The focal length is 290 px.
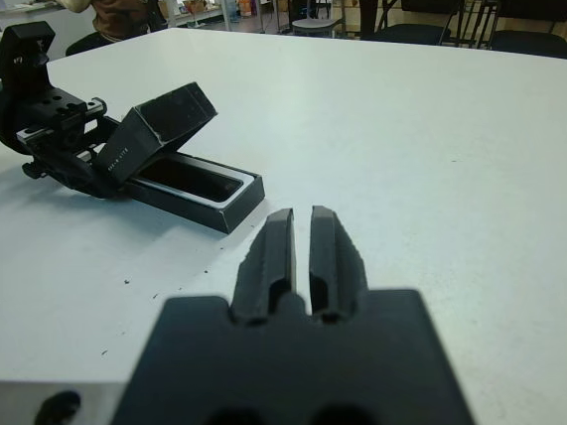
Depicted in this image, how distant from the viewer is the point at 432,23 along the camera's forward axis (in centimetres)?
189.2

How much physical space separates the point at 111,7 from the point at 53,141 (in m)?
2.049

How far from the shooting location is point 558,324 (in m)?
0.128

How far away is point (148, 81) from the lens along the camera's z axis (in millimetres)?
481

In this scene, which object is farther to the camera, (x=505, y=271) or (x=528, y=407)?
(x=505, y=271)

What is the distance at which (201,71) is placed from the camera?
0.504m

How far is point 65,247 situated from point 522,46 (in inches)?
78.04

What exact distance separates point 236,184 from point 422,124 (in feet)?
0.684

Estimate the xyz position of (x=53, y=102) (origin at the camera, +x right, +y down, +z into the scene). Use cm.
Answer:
(-18.6, -8.8, 25.0)

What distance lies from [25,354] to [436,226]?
0.785ft

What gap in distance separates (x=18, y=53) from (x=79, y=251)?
6.45 inches

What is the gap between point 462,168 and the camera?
0.233m

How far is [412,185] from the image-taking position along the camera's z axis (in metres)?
0.222

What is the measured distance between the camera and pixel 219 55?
1.932 ft

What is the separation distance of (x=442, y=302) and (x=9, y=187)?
359 mm

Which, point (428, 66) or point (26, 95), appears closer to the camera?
point (26, 95)

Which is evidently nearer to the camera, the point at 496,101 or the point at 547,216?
the point at 547,216

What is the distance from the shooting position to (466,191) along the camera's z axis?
0.210 m

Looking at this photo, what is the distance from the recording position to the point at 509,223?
18.1 cm

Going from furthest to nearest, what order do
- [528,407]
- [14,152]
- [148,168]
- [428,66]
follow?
[428,66], [14,152], [148,168], [528,407]

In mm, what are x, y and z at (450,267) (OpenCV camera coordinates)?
(94, 31, 160)

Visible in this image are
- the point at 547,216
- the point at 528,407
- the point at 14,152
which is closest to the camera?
the point at 528,407

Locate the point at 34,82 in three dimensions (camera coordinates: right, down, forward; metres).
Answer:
(-0.203, -0.105, 0.252)
